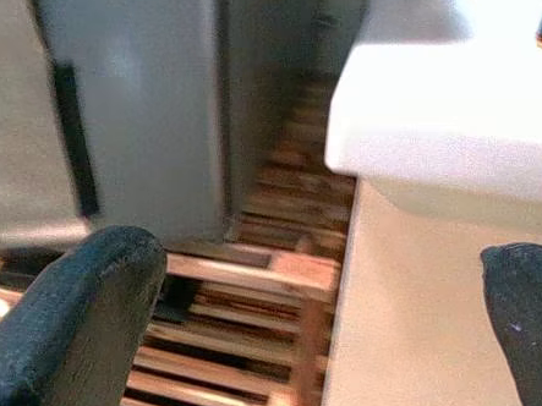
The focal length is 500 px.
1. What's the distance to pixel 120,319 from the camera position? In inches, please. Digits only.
3.2
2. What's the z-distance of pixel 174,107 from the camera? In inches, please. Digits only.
13.2
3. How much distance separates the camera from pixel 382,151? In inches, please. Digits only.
10.8
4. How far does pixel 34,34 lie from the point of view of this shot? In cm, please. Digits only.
29.1
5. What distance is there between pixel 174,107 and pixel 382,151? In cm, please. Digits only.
14.5
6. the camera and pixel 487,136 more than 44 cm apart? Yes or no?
no
